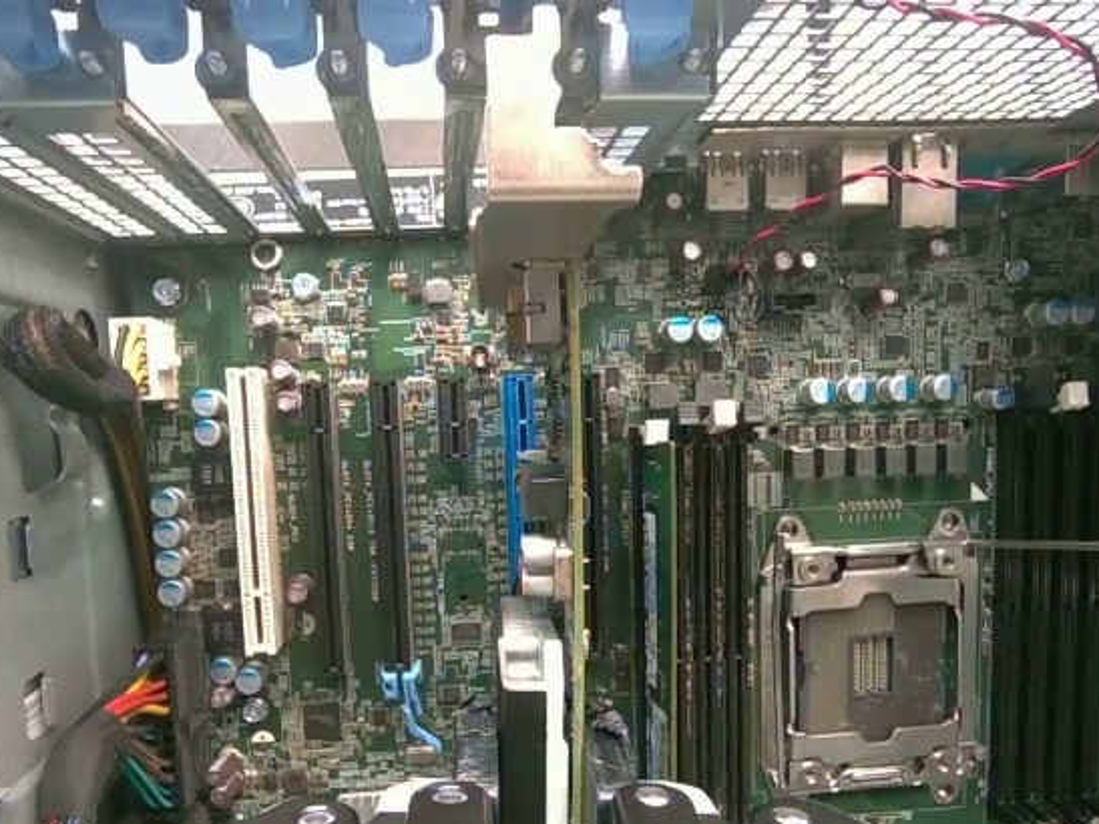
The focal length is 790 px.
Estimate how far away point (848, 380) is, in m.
0.248
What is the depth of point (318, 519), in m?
0.245
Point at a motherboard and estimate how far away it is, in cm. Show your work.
Location: (824, 413)
Edge pixels: (158, 518), (1077, 553)
Span in pixels = sqrt((1077 - 158)**2 + (553 - 518)**2) = 920 px
Real span ~ 29.7 cm
Distance = focal length * real span / span in pixels = 790 * 29.7 / 920 = 25.5 cm
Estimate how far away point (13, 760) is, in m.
0.177
